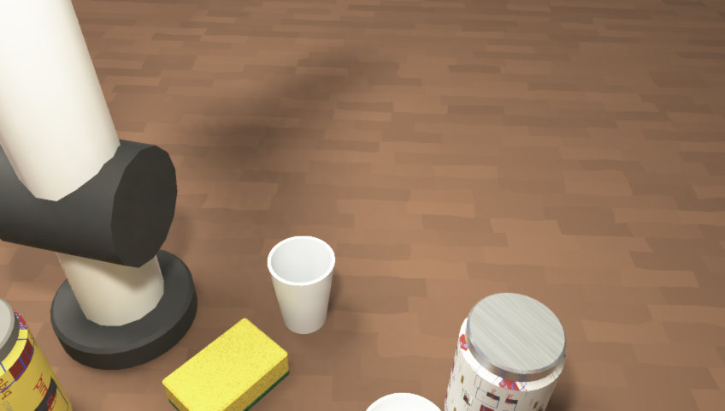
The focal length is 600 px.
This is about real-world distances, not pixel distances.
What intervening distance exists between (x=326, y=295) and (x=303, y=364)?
73mm

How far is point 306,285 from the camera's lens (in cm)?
57.0

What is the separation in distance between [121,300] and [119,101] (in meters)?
0.49

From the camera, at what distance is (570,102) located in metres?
0.99

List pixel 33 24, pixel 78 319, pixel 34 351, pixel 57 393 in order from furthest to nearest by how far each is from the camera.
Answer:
pixel 78 319 > pixel 57 393 > pixel 34 351 > pixel 33 24

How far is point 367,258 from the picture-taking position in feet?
2.36

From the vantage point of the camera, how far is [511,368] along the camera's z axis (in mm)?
455

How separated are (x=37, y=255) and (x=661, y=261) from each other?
2.443 feet

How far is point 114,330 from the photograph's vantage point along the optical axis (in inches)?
23.24

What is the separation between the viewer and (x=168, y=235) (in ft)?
2.43

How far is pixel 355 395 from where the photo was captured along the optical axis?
1.915 ft

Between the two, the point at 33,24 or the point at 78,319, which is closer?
the point at 33,24

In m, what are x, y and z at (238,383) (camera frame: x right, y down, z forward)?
(-0.113, 0.162, 0.550)

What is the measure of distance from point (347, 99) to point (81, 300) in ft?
1.77

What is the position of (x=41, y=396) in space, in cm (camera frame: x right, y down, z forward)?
(-26.4, 15.7, 49.6)

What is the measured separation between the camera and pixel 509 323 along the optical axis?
1.595 ft

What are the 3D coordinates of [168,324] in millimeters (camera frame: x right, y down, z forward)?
(-193, 118, 599)

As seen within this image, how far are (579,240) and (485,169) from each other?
16.8 centimetres

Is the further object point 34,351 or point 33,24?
point 34,351

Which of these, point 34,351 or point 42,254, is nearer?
point 34,351

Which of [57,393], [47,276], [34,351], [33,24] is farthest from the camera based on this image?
[47,276]

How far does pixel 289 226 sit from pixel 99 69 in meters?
0.52

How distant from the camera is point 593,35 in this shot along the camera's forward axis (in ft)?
3.86
